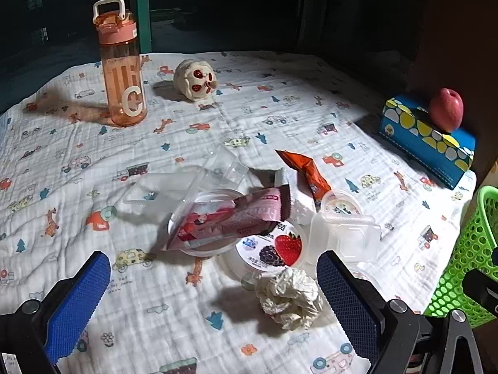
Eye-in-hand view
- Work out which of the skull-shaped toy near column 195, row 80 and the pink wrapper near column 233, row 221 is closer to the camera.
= pink wrapper
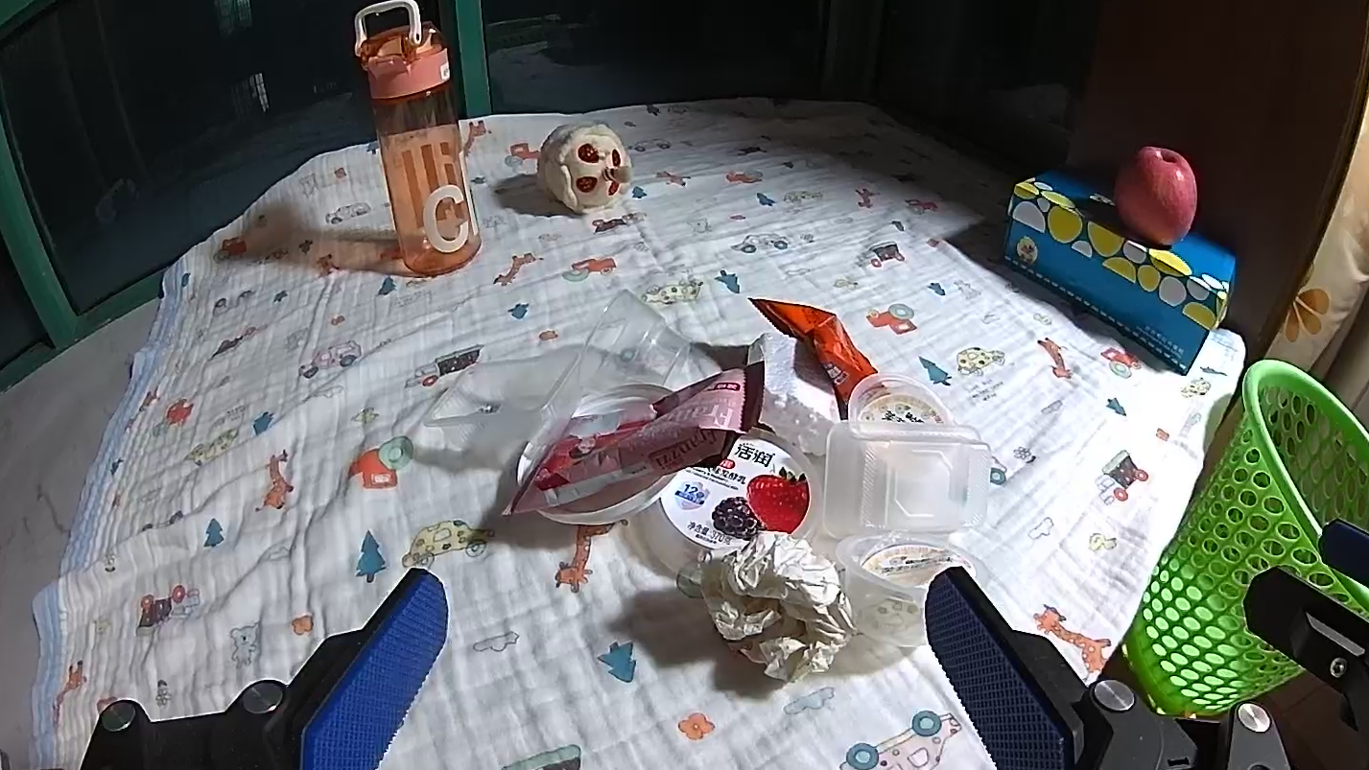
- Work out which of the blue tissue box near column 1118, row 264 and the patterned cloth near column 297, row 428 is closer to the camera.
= patterned cloth
